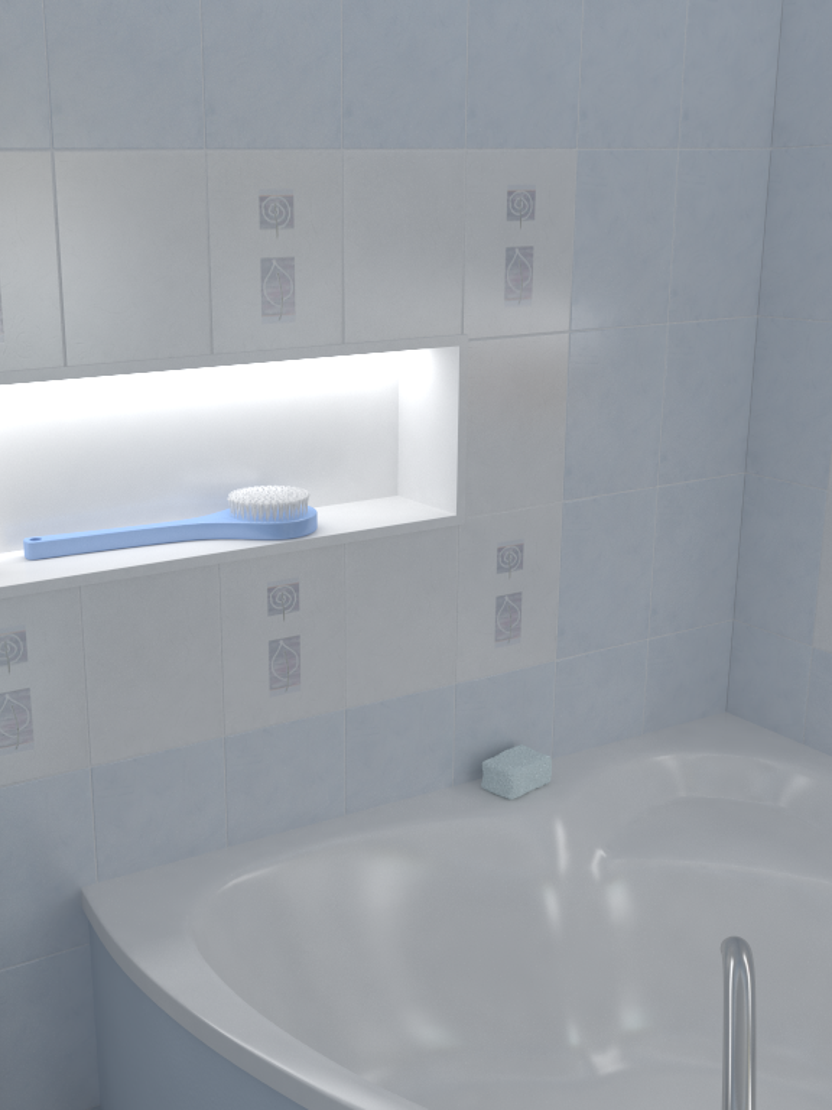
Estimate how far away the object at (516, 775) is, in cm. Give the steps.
Opposite edges: (484, 789), (550, 756)
Real size ~ 14.8 cm
Size in pixels = sqrt((550 - 484)**2 + (789 - 756)**2) = 74 px
Focal length ~ 1280 px
Depth = focal length * real size / size in pixels = 1280 * 14.8 / 74 = 256.0 cm
